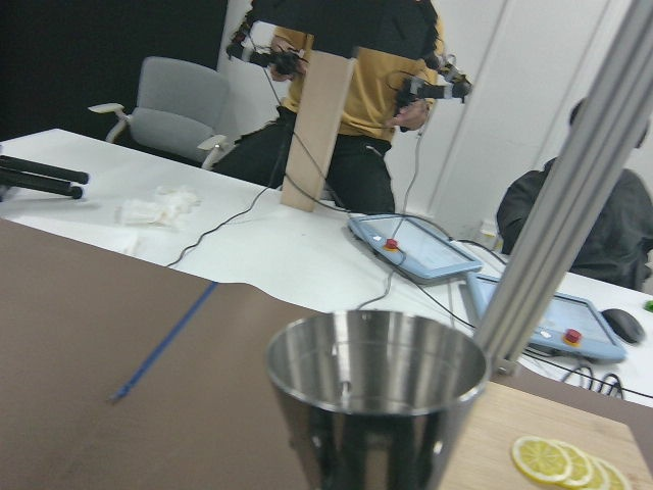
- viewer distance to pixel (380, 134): 1616mm
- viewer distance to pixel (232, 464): 427mm
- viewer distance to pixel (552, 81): 2232mm
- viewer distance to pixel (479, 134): 2371mm
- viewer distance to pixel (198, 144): 2210mm
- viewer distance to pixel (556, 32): 2143mm
